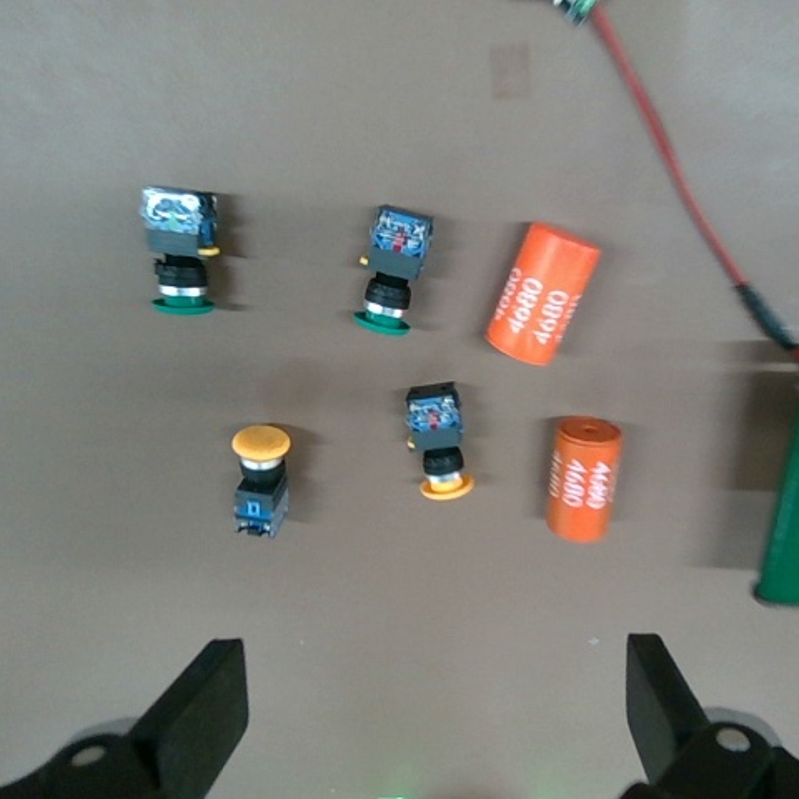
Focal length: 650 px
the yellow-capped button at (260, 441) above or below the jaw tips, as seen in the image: above
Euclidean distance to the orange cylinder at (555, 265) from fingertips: 0.28 metres
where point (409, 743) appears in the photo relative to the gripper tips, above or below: below
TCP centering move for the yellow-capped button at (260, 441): left by 0.15 metres; up by 0.01 metres
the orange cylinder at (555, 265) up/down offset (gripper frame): up by 0.13 metres
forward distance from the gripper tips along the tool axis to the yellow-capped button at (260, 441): 0.30 metres
